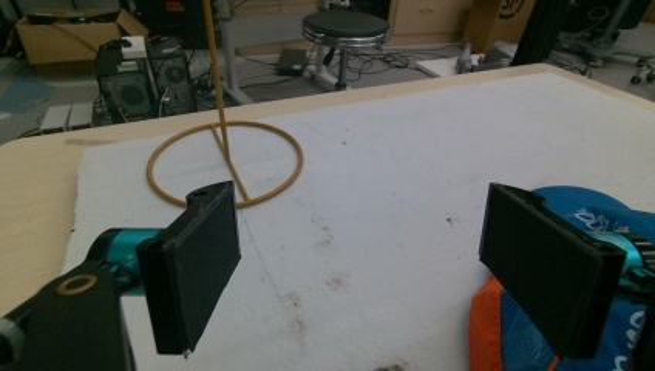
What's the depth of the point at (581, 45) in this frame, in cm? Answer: Somewhere near 297.0 cm.
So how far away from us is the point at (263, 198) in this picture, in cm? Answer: It's 31.5 cm away.
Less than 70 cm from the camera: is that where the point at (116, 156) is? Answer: yes
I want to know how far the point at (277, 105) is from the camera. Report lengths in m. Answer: Its depth is about 0.492 m.
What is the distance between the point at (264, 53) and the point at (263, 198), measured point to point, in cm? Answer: Approximately 247.7 cm.
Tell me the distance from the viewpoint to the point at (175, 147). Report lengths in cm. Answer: 37.6 cm from the camera.
